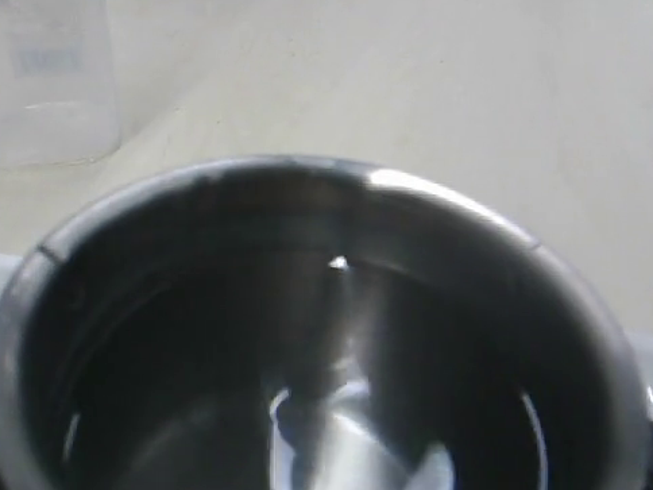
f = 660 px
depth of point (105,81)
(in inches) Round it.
11 inches from the camera.
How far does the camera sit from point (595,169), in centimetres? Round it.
Depth: 29 centimetres.
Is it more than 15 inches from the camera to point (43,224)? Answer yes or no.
no
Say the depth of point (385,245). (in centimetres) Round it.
It's roughly 11 centimetres from the lens.
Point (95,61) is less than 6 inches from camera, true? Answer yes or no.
no
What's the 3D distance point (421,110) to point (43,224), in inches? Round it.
I'd say 7 inches.
